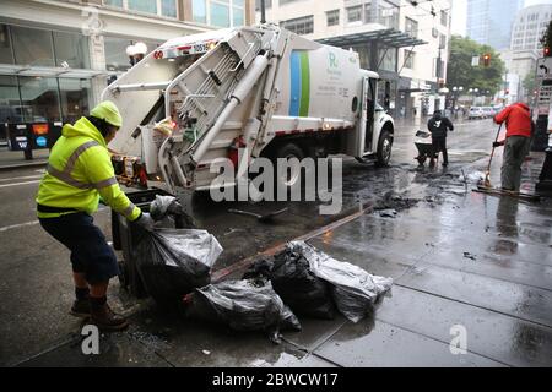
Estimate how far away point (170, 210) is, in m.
3.35
